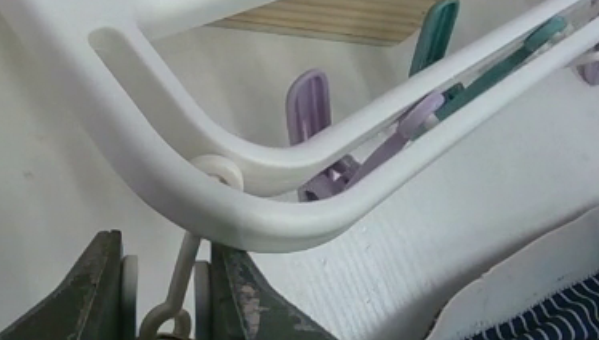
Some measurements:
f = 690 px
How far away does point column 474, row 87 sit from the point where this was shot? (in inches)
About 7.2 inches from the camera.
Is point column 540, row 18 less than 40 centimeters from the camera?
yes
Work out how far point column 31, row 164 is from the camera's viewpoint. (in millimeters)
Estimated at 217 millimeters.
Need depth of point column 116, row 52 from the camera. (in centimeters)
Somewhere near 13.0 centimeters.
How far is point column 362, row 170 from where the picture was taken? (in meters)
Approximately 0.147 meters.
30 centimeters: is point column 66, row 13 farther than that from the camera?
no
